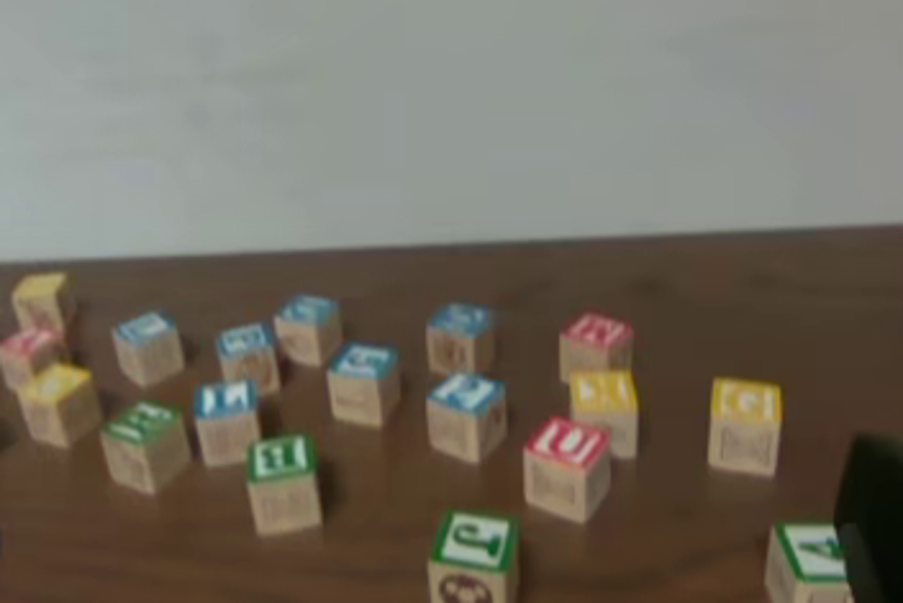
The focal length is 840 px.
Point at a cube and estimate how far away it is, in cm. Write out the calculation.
Position in the image: (745, 432)
Endpoints: (740, 470), (749, 381)
Size in pixels = √((749 - 740)² + (470 - 381)²) = 89 px
Real size ≈ 4.2 cm
Depth = focal length × real size / size in pixels = 840 × 4.2 / 89 = 39.6 cm
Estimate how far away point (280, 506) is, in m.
0.375
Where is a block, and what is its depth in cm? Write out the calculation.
Position in the image: (475, 545)
Endpoints: (429, 568), (516, 572)
Size in pixels = √((516 - 429)² + (572 - 568)²) = 87 px
Real size ≈ 3.3 cm
Depth = focal length × real size / size in pixels = 840 × 3.3 / 87 = 31.9 cm
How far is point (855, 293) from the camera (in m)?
0.532
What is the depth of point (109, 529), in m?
0.390
